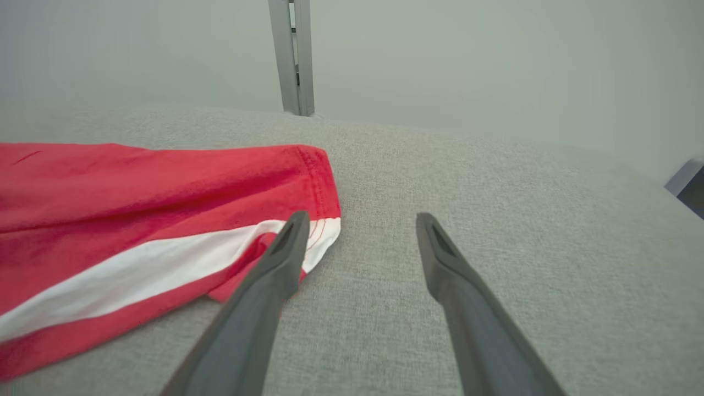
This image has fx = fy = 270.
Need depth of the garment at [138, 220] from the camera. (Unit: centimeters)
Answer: The garment at [138, 220] sits about 17 centimeters away.
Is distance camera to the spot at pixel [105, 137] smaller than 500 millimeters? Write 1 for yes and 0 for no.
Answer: 1
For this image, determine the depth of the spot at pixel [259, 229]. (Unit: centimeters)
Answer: About 17 centimeters from the camera.
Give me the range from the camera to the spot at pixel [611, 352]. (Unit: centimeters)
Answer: I'd estimate 14 centimeters.
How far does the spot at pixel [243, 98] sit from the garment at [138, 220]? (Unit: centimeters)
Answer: approx 56 centimeters
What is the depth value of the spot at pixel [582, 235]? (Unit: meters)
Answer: It's about 0.21 meters away.
